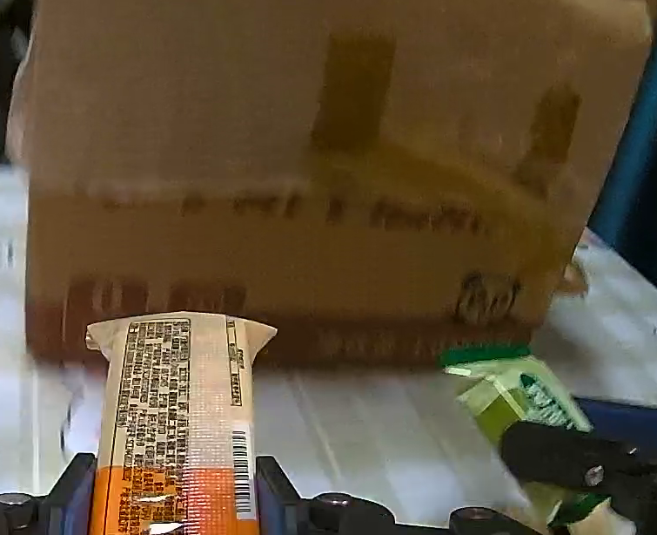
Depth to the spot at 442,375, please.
~36.5 centimeters.
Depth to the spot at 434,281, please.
~32.3 centimeters.
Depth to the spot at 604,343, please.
~45.8 centimeters.
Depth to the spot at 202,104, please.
~23.2 centimeters.
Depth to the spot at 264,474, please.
~12.4 centimeters.
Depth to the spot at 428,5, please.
~24.0 centimeters.
